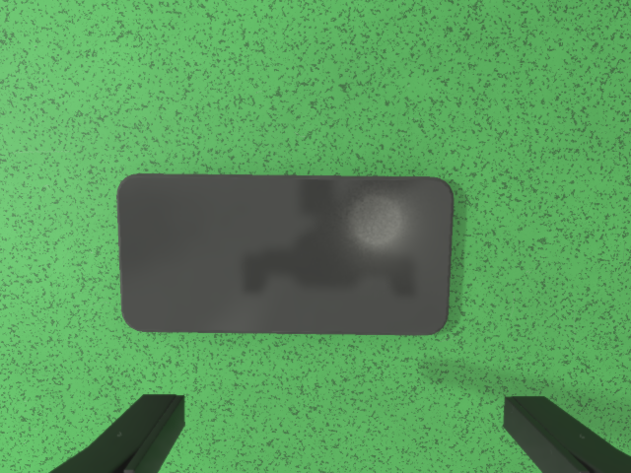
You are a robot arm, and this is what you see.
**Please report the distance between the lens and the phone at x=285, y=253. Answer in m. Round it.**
~0.18 m.

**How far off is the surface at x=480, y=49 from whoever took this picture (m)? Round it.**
~0.18 m.

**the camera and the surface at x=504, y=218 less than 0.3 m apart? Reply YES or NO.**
YES.

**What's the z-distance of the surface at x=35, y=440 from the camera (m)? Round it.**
~0.20 m.

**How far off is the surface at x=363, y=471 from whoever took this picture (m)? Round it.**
~0.20 m.

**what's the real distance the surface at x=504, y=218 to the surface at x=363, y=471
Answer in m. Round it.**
~0.15 m.

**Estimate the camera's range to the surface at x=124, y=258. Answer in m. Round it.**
~0.18 m.

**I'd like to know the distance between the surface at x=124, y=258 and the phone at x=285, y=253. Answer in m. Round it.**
~0.08 m.

